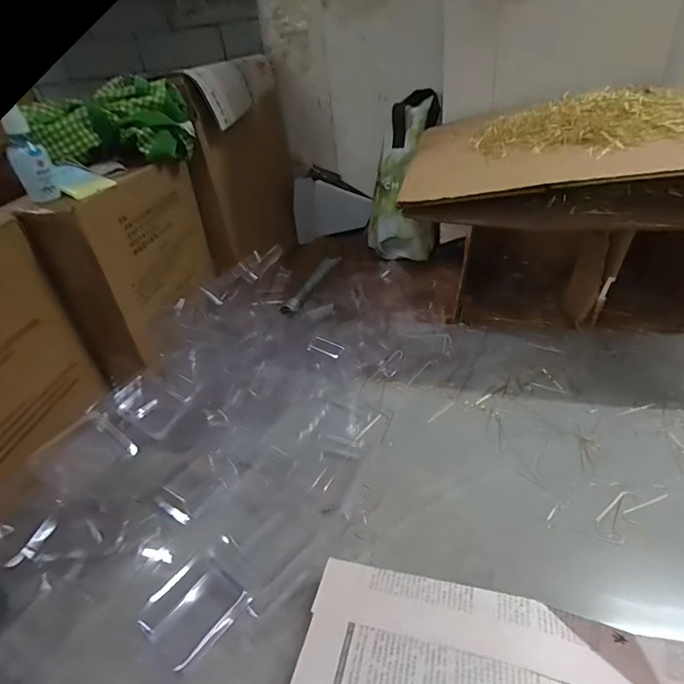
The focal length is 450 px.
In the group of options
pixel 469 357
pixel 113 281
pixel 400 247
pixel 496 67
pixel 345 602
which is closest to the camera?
pixel 345 602

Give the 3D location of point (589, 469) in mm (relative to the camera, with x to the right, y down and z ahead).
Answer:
(262, 135, 482)

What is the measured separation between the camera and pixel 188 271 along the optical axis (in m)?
0.737

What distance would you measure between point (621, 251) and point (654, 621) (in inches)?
17.58

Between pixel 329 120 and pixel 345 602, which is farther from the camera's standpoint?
pixel 329 120

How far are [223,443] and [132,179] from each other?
1.239 feet

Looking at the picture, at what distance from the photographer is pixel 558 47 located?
740mm

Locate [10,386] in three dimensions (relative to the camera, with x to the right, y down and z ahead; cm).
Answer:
(-37.2, 5.0, 50.9)

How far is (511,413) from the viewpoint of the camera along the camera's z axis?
1.830 feet

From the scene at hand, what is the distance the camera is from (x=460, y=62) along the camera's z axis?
0.762 m

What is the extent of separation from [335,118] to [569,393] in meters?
0.743

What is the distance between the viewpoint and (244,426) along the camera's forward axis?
0.566 meters

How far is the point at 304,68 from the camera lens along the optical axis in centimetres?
95.2

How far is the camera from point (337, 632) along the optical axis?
0.346 metres

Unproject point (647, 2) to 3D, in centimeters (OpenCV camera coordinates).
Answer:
(46.2, -51.4, 68.7)

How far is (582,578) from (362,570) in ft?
0.625

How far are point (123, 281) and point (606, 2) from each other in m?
0.829

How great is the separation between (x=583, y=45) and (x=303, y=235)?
62.6 cm

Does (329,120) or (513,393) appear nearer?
(513,393)

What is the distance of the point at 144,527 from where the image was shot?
0.472 meters

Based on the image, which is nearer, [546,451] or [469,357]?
[546,451]

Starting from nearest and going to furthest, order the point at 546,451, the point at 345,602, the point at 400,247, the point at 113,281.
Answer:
the point at 345,602 → the point at 546,451 → the point at 113,281 → the point at 400,247

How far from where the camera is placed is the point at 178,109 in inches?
26.37
